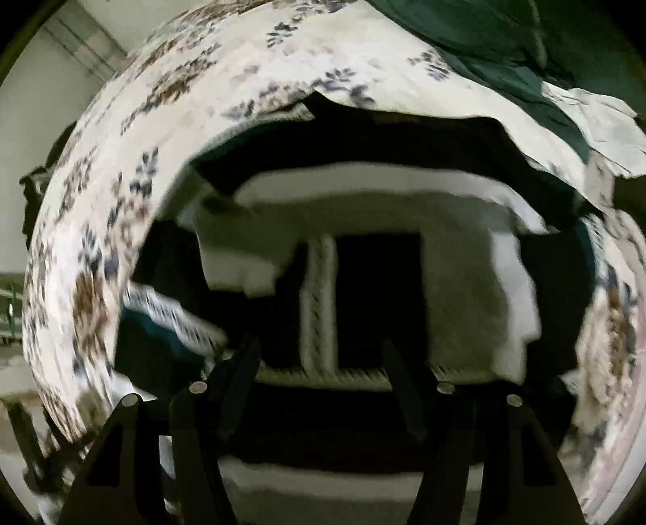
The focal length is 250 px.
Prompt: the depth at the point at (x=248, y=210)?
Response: Close to 24.2 cm.

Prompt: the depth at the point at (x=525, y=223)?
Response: Close to 18.9 cm.

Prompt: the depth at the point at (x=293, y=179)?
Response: Close to 24.3 cm.

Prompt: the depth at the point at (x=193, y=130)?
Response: Close to 29.2 cm.

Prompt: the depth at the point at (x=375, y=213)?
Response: Close to 22.7 cm.

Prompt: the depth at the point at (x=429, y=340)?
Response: Close to 18.6 cm.

